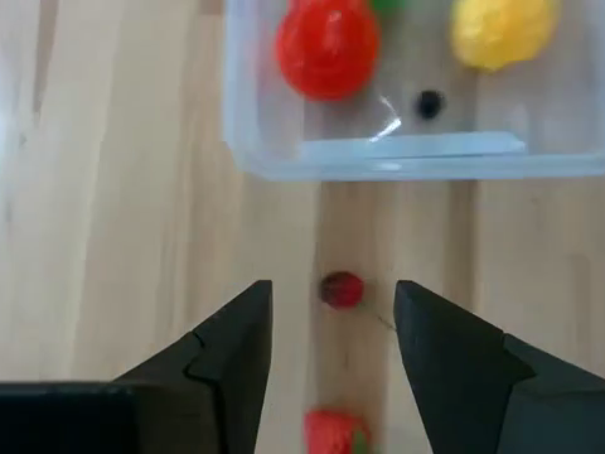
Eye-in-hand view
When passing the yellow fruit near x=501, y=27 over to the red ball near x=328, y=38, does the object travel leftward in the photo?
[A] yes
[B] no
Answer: A
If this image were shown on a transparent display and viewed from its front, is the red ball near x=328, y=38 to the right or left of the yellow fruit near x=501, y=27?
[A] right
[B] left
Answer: B
